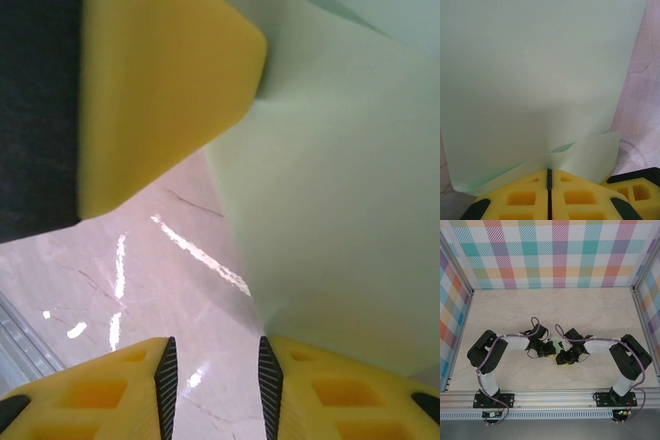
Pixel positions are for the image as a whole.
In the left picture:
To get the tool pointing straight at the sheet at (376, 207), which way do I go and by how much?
2.8 cm to the right, then 4.5 cm up
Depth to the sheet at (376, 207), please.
6.5 cm
